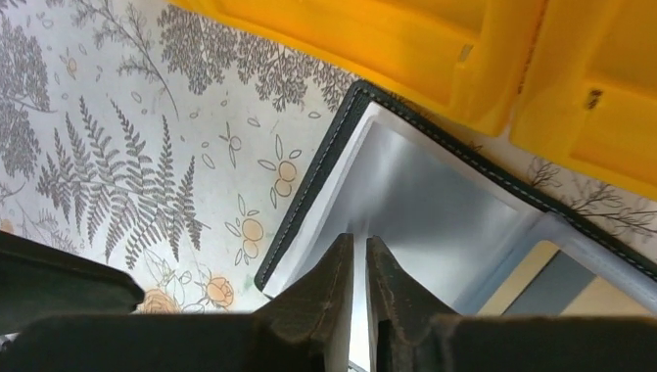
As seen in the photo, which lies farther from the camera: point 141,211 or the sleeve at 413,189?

Point 141,211

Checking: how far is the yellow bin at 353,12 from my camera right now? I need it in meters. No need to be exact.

0.11 meters

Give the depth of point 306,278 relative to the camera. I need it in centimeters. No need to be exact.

10 centimeters

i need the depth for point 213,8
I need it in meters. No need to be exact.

0.15 meters

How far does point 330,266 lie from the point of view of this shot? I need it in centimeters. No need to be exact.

11 centimeters

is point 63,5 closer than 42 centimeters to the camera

Yes

